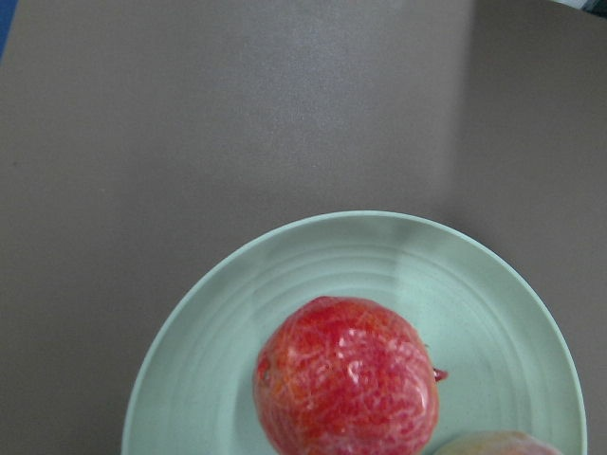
(1) Compute the depth of pixel (321, 265) in camera coordinates.
Solution: 23.3 cm
(2) How far away does pixel (515, 321) sit from the point where this was shot?
Solution: 23.8 cm
(3) Guess how far pixel (514, 200) is from the lens.
Solution: 26.5 cm
(4) How much farther off is pixel (527, 191) than pixel (103, 140)?
Solution: 3.6 cm
(5) Length of the straight line joining pixel (514, 200) and pixel (515, 321)?
Solution: 7.4 cm
